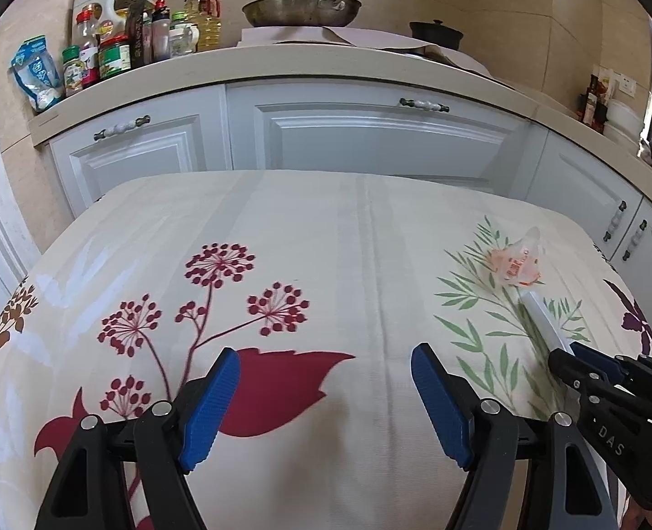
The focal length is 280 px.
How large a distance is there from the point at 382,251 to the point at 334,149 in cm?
37.8

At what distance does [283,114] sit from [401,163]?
0.932 feet

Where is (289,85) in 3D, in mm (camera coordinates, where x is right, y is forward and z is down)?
(-65, 422, -322)

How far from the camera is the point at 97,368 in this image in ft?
0.419

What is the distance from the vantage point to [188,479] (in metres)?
0.092

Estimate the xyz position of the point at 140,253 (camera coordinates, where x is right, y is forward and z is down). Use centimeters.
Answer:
(-17.0, 21.5, -1.3)

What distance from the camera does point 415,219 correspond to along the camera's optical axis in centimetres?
26.9

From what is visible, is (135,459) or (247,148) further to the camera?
(247,148)

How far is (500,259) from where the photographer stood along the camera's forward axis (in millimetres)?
222

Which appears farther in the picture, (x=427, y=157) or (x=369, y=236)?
(x=427, y=157)

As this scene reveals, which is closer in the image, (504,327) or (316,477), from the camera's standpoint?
(316,477)

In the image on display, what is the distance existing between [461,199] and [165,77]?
0.496 m

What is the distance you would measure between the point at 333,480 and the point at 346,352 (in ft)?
0.243

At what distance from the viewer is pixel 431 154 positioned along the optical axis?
59.1 centimetres

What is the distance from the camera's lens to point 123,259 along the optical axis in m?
0.209

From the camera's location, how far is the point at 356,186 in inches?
12.53

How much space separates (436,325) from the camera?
0.564 ft
